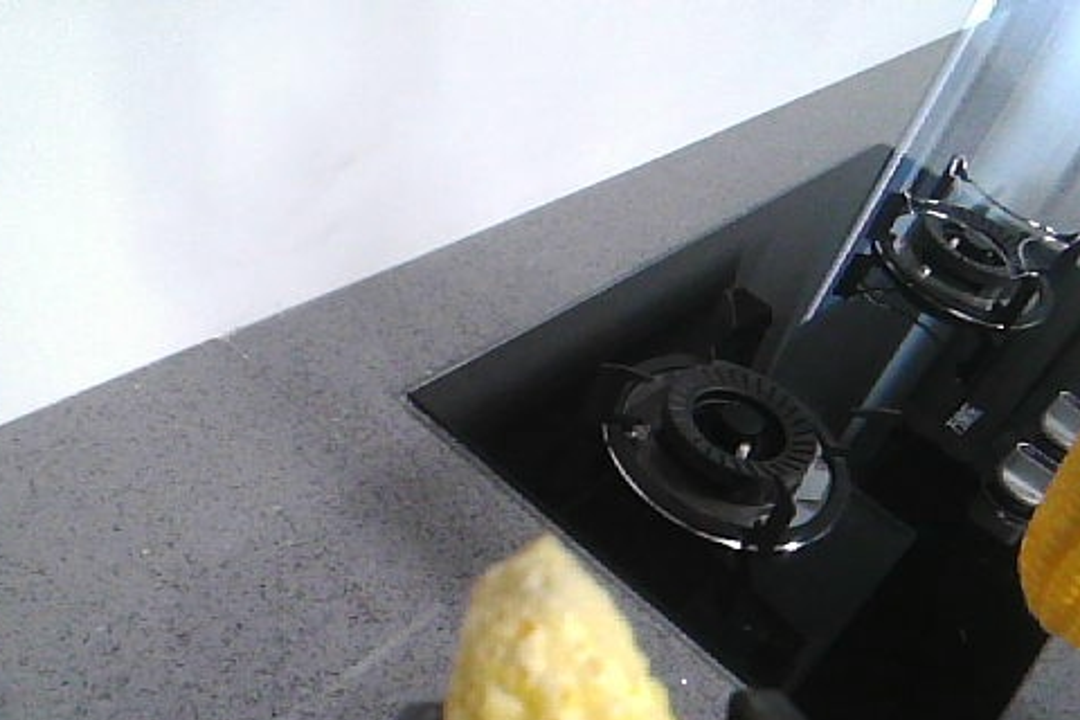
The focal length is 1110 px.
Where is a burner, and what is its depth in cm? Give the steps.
Position in the image: (712, 439)
Edges: (617, 399), (839, 510)
Span in pixels = sqrt((839 - 617)^2 + (510 - 399)^2) = 248 px
True span: about 16.5 cm
Distance from the camera = focal length * true span / span in pixels = 1110 * 16.5 / 248 = 73.9 cm
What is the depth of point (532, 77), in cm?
79.3
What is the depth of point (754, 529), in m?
0.702
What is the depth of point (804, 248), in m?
0.993
